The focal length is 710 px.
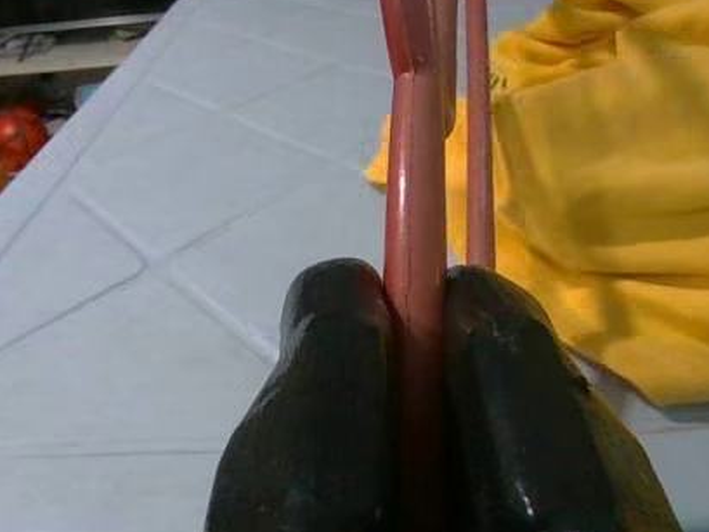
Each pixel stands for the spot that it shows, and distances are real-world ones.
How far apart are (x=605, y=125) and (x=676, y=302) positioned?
64 mm

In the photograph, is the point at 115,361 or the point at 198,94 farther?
the point at 198,94

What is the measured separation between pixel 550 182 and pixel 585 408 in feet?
0.555

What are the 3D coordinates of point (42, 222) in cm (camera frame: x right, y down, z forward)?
(-14.0, -2.0, 32.0)

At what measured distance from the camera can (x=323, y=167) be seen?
357mm

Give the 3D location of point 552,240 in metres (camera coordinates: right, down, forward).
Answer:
(0.064, -0.008, 0.226)

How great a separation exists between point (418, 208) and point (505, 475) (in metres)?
0.040

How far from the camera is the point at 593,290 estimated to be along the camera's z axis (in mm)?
225

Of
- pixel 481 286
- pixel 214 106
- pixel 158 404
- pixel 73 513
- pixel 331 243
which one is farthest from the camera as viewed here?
pixel 214 106

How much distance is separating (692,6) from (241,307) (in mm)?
200

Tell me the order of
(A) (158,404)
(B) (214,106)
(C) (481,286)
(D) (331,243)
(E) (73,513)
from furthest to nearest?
(B) (214,106)
(D) (331,243)
(A) (158,404)
(E) (73,513)
(C) (481,286)

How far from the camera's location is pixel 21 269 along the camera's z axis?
0.286 m

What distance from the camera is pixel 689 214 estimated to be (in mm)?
214

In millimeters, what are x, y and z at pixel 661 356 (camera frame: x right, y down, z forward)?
(88, 26, 201)

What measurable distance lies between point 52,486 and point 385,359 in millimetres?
153

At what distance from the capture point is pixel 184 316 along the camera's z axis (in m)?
0.254

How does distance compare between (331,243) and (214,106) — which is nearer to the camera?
(331,243)

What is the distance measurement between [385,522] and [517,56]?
306mm

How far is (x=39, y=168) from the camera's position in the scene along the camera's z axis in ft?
1.220

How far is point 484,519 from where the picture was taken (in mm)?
61

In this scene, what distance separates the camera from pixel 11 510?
0.184 metres

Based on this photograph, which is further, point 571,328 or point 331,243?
point 331,243

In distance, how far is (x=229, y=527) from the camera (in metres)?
0.061
